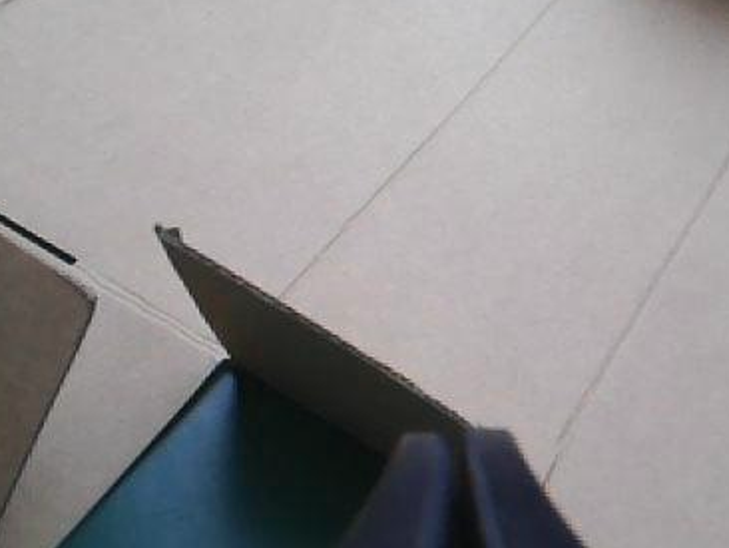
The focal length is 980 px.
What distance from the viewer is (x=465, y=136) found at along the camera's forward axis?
374 millimetres

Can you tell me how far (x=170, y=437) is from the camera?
0.294m

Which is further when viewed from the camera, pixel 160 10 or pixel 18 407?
pixel 160 10

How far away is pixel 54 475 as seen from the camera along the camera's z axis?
28.4 cm

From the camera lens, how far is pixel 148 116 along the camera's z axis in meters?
0.371

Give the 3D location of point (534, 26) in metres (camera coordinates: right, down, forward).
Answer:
(0.073, -0.106, 0.416)

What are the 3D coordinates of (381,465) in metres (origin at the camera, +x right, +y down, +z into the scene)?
(0.005, 0.056, 0.292)

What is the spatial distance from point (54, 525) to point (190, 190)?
0.124m

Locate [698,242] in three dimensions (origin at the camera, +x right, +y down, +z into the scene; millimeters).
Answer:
(120, -11, 347)

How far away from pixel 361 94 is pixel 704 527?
0.665ft

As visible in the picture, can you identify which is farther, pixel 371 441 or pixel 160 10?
pixel 160 10

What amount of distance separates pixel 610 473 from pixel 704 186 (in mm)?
131

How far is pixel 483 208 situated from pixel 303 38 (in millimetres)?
111

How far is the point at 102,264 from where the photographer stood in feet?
1.080

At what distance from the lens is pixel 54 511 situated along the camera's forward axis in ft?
0.912

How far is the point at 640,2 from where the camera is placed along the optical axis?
43.1cm

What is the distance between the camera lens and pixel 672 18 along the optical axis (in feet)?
1.396

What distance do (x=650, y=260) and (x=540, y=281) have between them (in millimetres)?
42

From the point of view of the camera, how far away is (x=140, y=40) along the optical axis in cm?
39.6

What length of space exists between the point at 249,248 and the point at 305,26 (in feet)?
0.388
